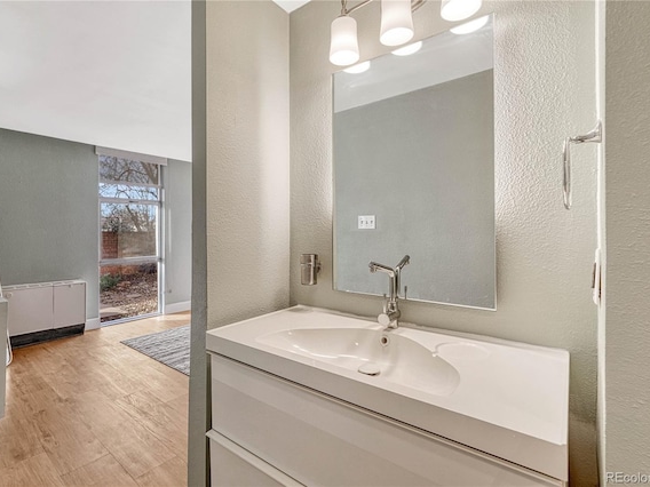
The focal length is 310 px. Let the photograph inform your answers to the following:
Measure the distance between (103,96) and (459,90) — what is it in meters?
2.83

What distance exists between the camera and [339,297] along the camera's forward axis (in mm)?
1469

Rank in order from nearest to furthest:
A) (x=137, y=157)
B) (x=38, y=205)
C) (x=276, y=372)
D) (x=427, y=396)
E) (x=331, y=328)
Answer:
1. (x=427, y=396)
2. (x=276, y=372)
3. (x=331, y=328)
4. (x=38, y=205)
5. (x=137, y=157)

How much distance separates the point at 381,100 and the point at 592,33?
67 centimetres

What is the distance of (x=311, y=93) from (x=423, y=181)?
2.38ft

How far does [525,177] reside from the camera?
1.03m

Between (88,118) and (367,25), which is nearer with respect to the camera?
(367,25)

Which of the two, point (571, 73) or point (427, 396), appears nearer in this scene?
point (427, 396)

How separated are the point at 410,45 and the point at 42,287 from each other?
4582mm

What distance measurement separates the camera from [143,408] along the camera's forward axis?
89.2 inches

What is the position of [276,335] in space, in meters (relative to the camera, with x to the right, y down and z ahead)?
(-0.18, 0.34, 1.16)

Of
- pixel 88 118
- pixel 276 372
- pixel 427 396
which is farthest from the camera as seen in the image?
pixel 88 118

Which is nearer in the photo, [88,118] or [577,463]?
[577,463]

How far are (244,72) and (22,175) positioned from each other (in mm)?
3887

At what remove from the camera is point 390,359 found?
1122mm

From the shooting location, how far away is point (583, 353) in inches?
36.9

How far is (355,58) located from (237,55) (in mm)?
500

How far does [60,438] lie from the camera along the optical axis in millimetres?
1902

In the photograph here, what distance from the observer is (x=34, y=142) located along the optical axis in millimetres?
3637

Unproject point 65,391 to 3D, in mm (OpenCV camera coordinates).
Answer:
(-2116, 1208, 2481)

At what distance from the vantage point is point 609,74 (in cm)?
44

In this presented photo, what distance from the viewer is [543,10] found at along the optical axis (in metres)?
1.00

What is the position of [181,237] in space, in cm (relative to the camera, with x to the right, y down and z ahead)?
(-238, -10, 510)
